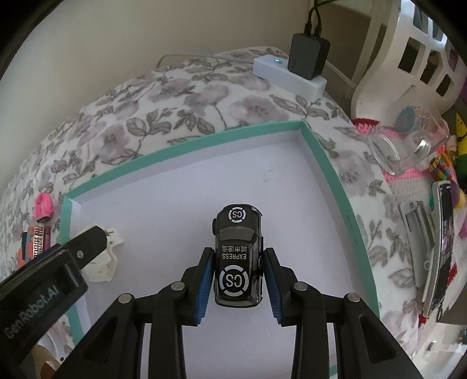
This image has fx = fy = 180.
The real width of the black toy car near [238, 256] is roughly 29 millimetres.
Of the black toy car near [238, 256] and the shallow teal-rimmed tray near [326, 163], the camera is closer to the black toy car.
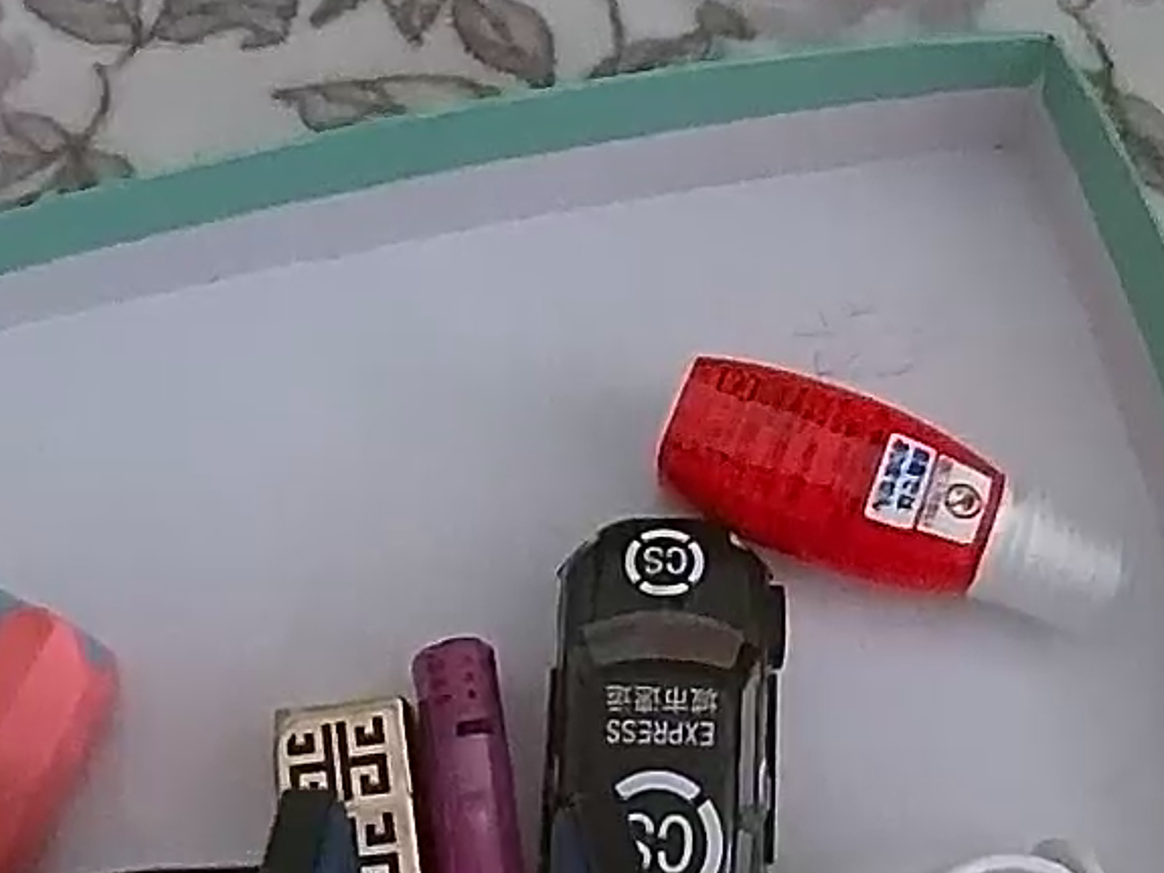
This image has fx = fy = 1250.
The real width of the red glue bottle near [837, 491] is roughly 27 millimetres.
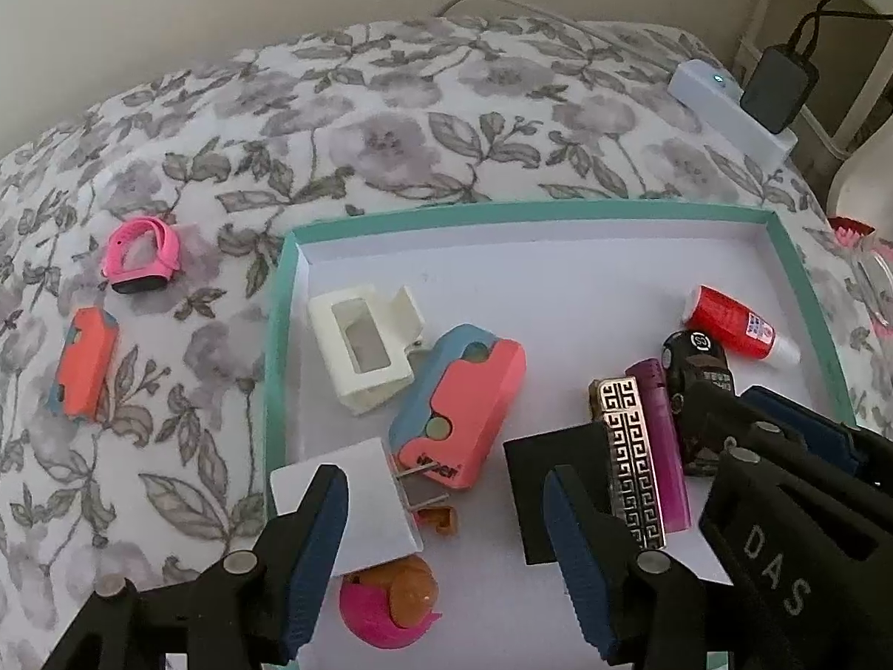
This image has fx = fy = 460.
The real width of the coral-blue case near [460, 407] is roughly 43 millimetres.
